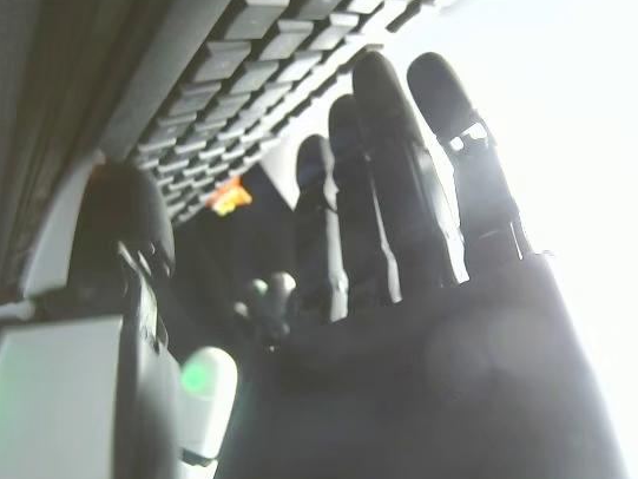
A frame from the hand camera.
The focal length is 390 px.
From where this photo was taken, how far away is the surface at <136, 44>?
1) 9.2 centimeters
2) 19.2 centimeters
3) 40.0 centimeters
1)

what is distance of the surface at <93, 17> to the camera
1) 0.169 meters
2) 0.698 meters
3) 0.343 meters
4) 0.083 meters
4)

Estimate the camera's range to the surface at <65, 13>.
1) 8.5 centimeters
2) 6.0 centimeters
1)

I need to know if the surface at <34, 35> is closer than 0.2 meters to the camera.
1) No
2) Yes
2)

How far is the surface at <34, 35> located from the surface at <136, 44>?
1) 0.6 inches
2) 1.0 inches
2)

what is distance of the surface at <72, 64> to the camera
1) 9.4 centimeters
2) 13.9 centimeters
1)

